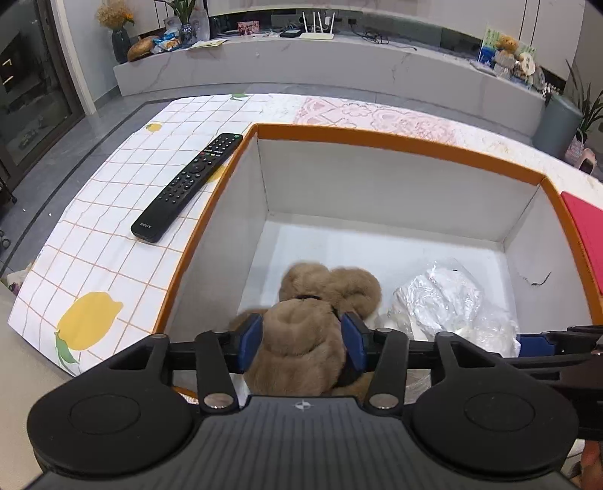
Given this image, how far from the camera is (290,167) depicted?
0.839ft

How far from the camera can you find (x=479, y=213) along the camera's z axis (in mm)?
250

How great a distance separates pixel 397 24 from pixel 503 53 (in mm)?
669

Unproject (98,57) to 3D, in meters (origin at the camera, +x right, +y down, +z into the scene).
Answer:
(-1.599, -1.538, 1.347)

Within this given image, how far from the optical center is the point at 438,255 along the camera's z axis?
0.271 metres

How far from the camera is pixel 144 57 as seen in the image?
1.403 m

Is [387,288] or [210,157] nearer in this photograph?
[387,288]

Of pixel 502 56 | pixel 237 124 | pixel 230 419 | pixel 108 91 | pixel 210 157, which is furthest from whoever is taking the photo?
pixel 108 91

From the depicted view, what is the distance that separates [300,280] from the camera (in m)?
0.210

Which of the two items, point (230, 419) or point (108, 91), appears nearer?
point (230, 419)

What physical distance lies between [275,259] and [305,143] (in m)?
0.113

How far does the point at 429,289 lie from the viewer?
0.168 metres

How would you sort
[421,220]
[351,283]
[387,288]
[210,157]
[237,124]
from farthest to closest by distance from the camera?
[237,124] → [210,157] → [421,220] → [387,288] → [351,283]

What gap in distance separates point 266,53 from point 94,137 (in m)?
1.187

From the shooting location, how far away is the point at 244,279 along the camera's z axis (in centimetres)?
25.3

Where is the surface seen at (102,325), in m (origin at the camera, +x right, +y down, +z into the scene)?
(-0.206, 0.073, 0.231)

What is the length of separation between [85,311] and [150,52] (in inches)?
81.67

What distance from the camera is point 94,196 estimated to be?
13.73 inches

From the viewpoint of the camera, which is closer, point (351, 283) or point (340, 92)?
point (351, 283)

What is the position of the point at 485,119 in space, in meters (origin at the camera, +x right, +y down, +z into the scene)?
(1.111, -0.813, 1.297)

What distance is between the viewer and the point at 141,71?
147.8 centimetres

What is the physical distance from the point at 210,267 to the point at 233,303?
61mm

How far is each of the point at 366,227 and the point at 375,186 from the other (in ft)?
0.168
